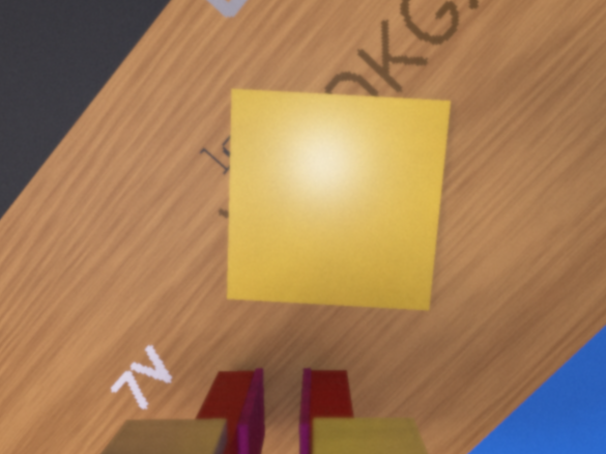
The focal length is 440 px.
The alignment correction needed for the tile in the gripper frame is 14 mm to the right and 56 mm up.
The camera sees the tile at a depth of 110 mm.
